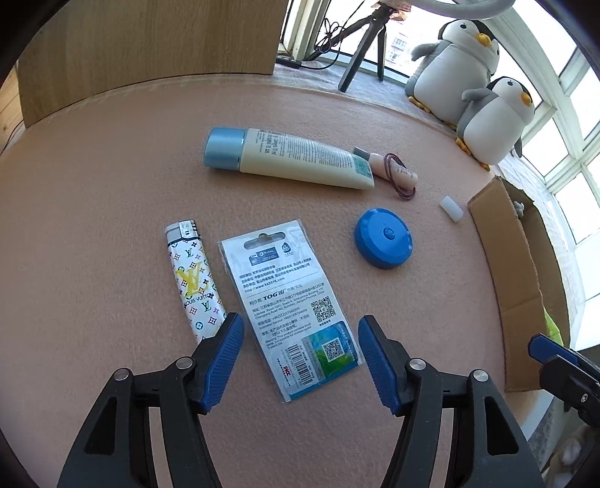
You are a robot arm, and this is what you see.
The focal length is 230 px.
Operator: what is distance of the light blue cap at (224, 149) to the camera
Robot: 0.153 metres.
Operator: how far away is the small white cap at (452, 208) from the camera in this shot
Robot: 0.219 metres.
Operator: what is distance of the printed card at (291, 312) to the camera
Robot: 0.137 metres.
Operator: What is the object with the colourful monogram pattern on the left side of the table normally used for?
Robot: It is a lighter, which is normally used to produce a flame.
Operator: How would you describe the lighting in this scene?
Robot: Bright daylight from the windows
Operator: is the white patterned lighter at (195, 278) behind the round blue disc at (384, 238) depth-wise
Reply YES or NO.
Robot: NO.
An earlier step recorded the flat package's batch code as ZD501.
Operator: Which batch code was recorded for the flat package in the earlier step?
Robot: ZD501
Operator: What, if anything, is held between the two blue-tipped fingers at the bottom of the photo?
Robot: The gripper is open and is not holding anything.
